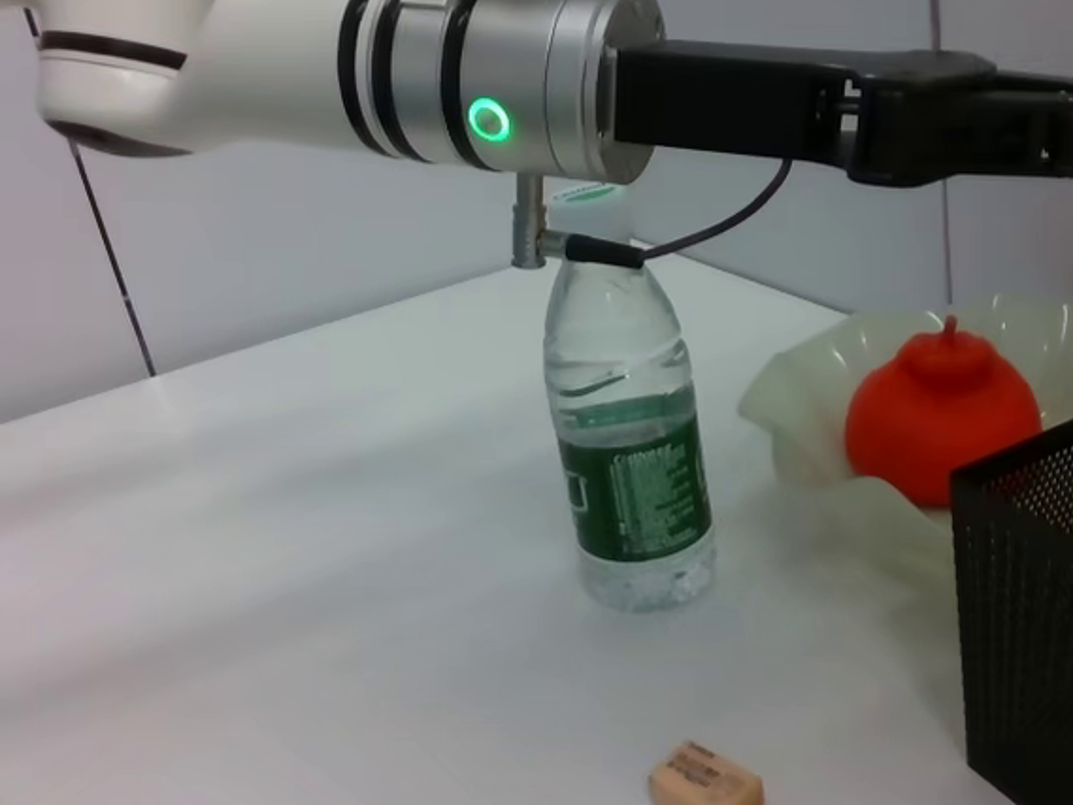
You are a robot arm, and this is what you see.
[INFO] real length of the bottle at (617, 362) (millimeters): 147
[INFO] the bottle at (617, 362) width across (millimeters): 55
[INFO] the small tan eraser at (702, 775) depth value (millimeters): 373
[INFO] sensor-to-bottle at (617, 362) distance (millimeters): 441
